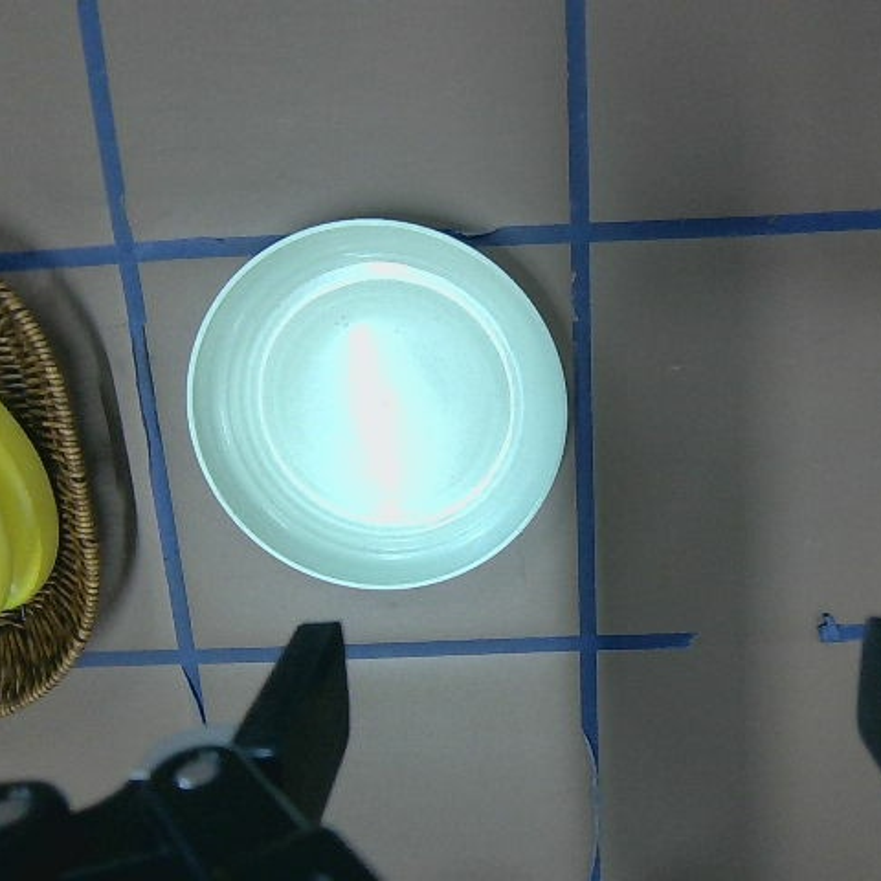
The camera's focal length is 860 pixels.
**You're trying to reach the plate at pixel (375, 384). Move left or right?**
left

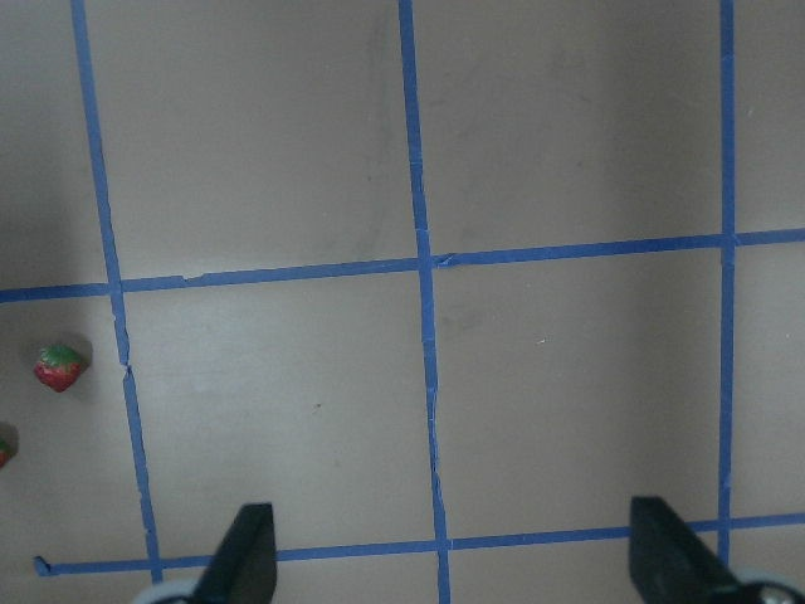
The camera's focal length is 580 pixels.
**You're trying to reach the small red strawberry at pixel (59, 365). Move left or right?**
left

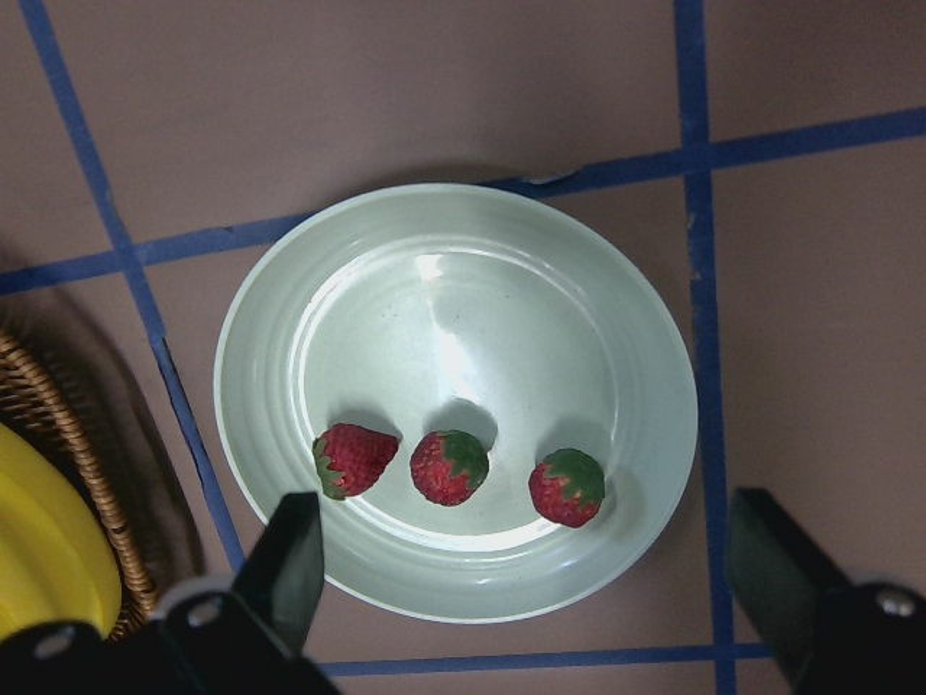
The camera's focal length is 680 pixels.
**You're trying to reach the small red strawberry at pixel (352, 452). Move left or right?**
left

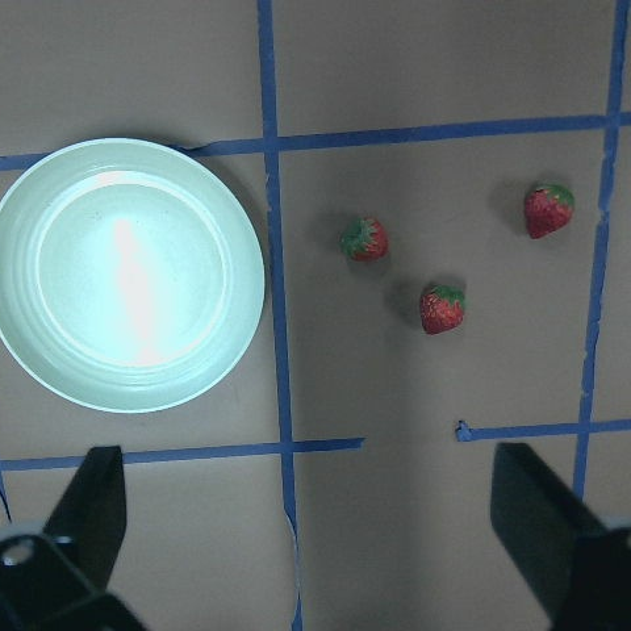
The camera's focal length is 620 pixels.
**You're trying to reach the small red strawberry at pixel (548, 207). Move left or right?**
right

